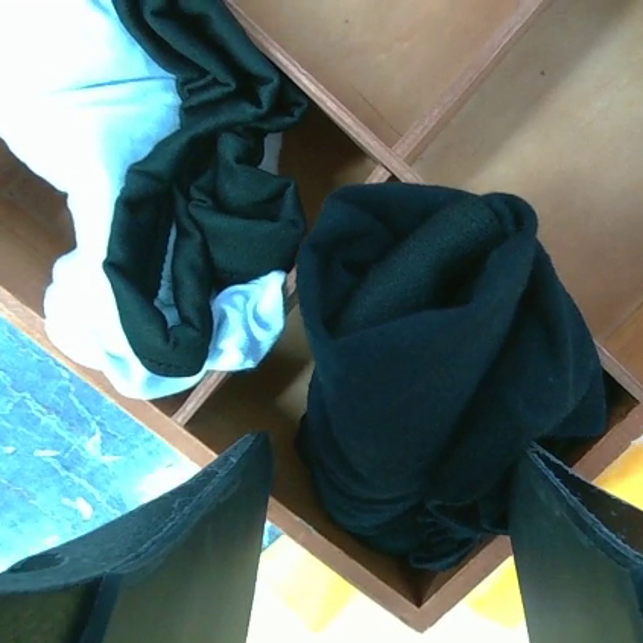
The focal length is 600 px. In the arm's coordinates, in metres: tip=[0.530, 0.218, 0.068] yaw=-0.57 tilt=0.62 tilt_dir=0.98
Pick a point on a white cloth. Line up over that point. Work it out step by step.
White cloth: pixel (73, 95)
Spot straight below the gripper: (386, 449)
Gap right in the image ≈ -0.067 m
Gap up in the image ≈ 0.083 m
Image right, in the arm's axes = (cos(yaw), sin(yaw)) = (cos(-0.57), sin(-0.57)) = (0.842, -0.540)
Image up, in the arm's axes = (-sin(yaw), cos(yaw)) = (0.540, 0.842)
Move = gap right × image right + gap up × image up = -0.067 × (0.842, -0.540) + 0.083 × (0.540, 0.842) = (-0.012, 0.106) m
New position = tip + move = (0.530, 0.218) + (-0.012, 0.106) = (0.518, 0.324) m
Length of the move = √((-0.012)² + 0.106²) = 0.107 m
Already lined up (within 0.02 m)? 0.107 ≥ 0.02, so no
